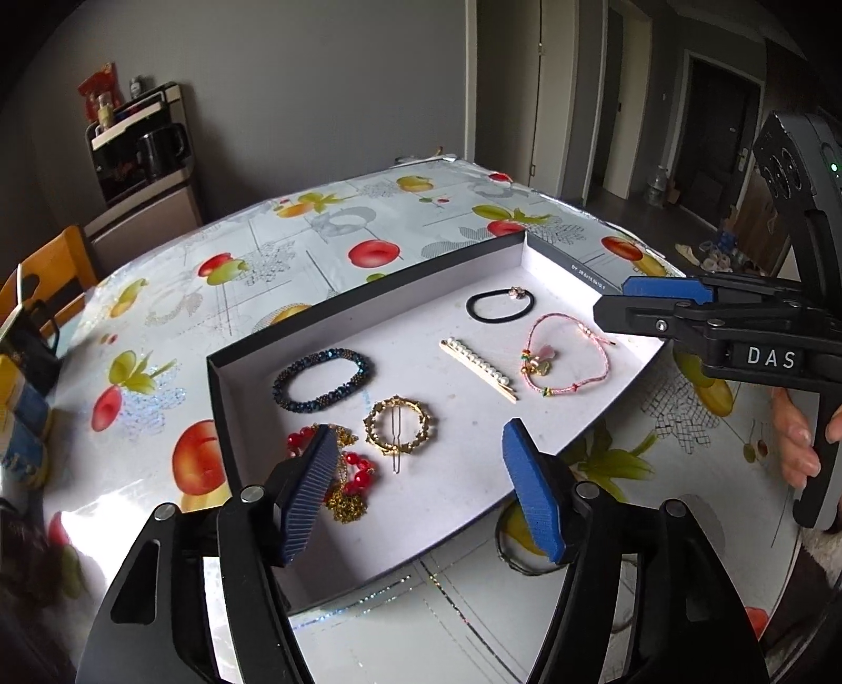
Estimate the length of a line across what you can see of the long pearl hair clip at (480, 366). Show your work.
Real size ≈ 6.5 cm
Endpoints: (444, 339), (515, 393)
Size in pixels = √((515 − 444)² + (393 − 339)²) = 89 px
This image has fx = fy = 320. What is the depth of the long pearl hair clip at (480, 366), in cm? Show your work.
Distance = focal length × real size / size in pixels = 320 × 6.5 / 89 = 23.4 cm
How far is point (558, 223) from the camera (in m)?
0.393
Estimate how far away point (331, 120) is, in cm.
106.9
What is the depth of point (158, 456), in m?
0.176
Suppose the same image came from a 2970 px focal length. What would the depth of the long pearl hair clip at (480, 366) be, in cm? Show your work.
Distance = focal length × real size / size in pixels = 2970 × 6.5 / 89 = 216.9 cm
